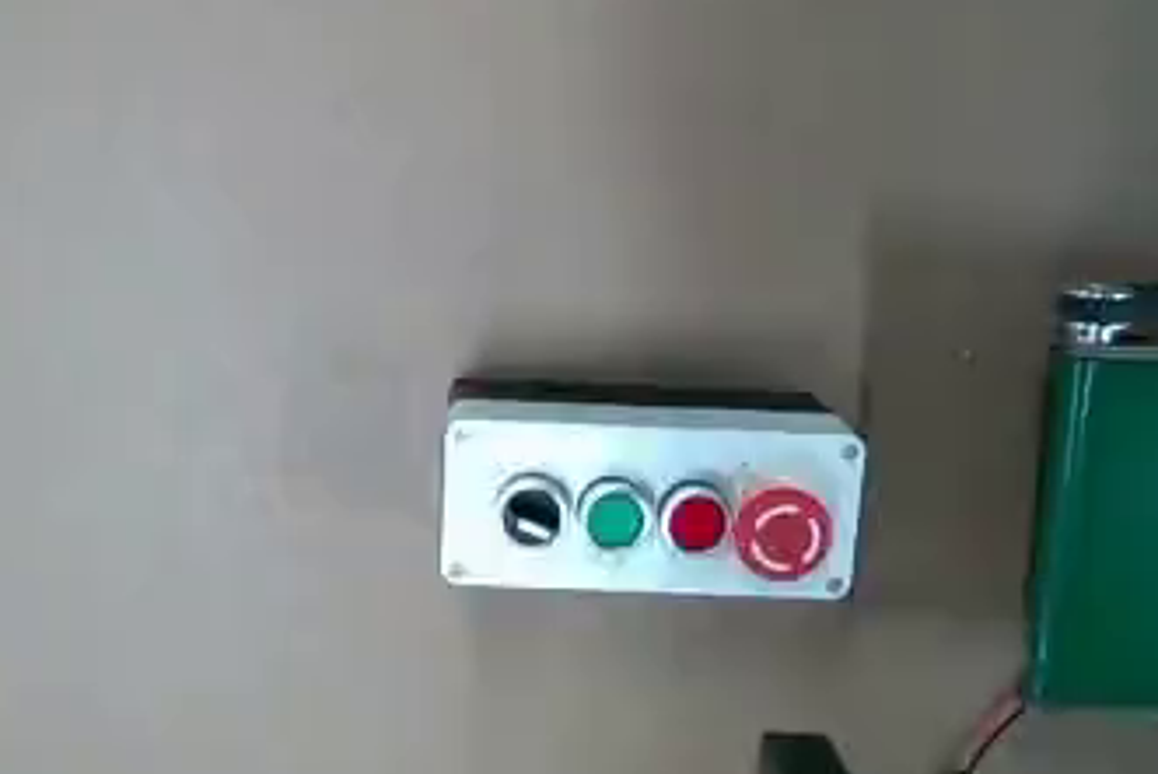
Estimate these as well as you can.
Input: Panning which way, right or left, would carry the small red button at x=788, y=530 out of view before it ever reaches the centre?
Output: left
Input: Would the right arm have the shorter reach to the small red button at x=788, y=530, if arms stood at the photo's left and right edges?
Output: yes
